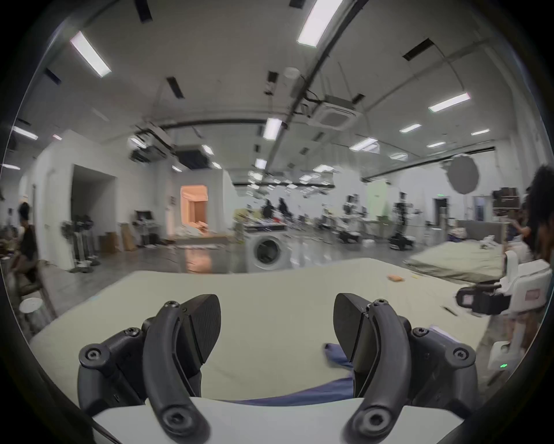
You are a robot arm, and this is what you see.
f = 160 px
What's the distance to the spot at pixel (299, 167) from the camera position?
[A] 508.2 centimetres
[B] 272.8 centimetres
[C] 946.9 centimetres
[D] 146.4 centimetres
[C]
which one closer to camera, the spot at pixel (213, 354) or the spot at pixel (264, 331)?
[A] the spot at pixel (213, 354)
[B] the spot at pixel (264, 331)
[A]
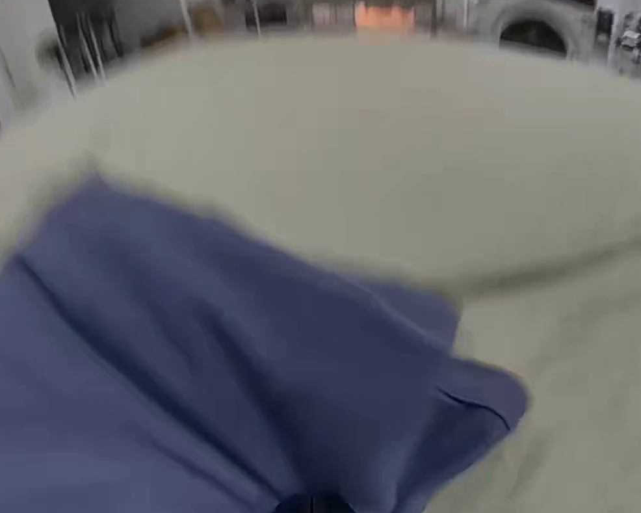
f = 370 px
What's the distance to the spot at pixel (235, 19) from the camera position?
[A] 326.2 centimetres
[B] 510.2 centimetres
[B]
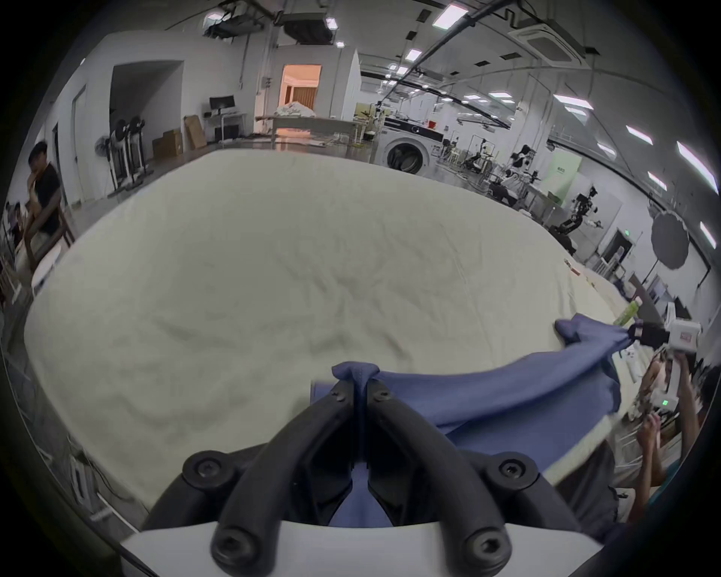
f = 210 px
What's the distance to the spot at pixel (319, 219) from the camera position?
[A] 12.0 centimetres
[B] 41.4 centimetres
[C] 27.4 centimetres
[D] 18.1 centimetres
[B]
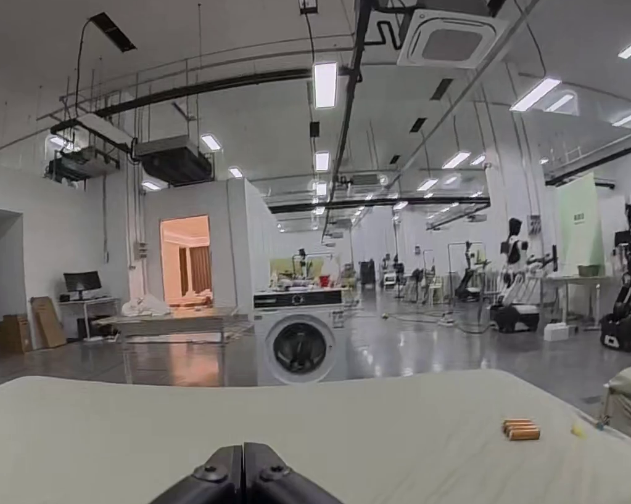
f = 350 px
What's the distance to the spot at pixel (532, 422) from the camera position?
[A] 45.8 centimetres
[B] 69.2 centimetres
[B]
